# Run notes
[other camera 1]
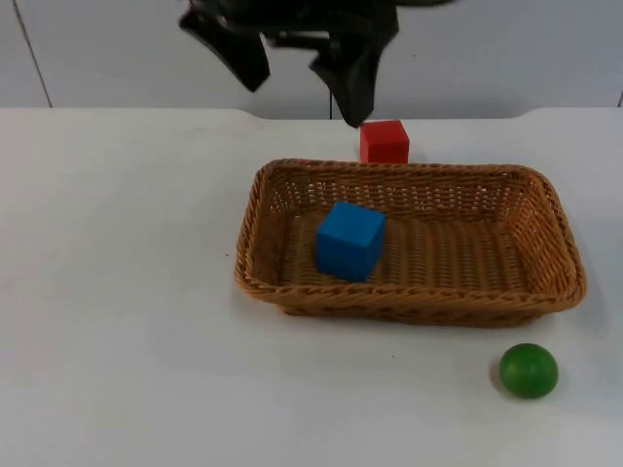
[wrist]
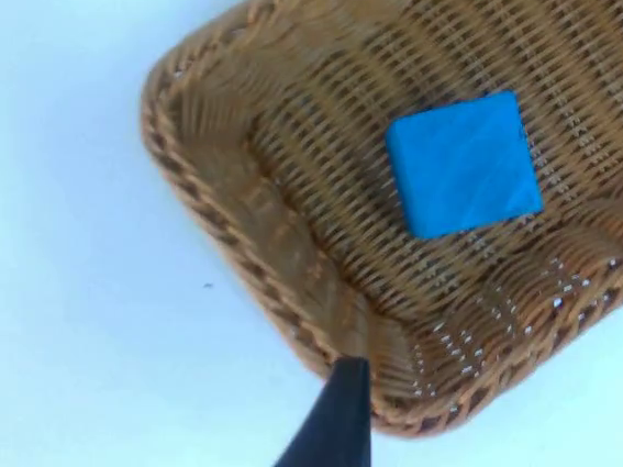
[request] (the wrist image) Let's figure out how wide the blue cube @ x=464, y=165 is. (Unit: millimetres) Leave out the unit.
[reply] 54
